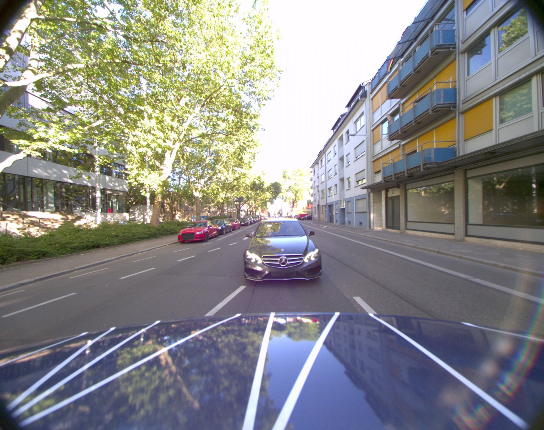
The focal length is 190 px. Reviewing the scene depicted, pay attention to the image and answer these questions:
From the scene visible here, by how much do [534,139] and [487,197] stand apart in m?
9.59

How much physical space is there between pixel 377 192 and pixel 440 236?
738 cm

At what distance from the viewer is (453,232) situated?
31.0 feet

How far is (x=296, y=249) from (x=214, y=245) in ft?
26.2

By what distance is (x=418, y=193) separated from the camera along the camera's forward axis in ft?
41.9

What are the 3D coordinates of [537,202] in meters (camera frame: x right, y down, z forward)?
(20.32, -1.14, 14.66)

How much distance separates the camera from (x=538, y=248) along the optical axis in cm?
640

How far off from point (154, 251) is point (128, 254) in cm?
135

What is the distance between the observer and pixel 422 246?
361 inches

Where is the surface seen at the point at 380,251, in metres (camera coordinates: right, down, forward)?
(4.95, 1.55, 8.77)

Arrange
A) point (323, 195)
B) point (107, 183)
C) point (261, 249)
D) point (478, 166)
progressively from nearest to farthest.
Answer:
1. point (261, 249)
2. point (478, 166)
3. point (107, 183)
4. point (323, 195)

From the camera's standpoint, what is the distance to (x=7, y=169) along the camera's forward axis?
6.62m

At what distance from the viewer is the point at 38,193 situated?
1847cm

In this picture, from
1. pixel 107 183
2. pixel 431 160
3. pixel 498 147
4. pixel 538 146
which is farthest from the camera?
pixel 107 183

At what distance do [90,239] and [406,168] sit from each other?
54.9 feet

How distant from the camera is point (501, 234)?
24.5ft

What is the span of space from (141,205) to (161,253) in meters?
33.9

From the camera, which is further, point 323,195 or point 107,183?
point 323,195

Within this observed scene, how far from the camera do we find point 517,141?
6896mm

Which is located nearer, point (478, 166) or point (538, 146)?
point (538, 146)

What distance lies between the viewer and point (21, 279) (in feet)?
18.4

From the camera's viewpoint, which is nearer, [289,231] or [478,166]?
[289,231]

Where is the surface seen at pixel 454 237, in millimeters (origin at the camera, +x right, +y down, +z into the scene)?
(8967, 988, 9460)
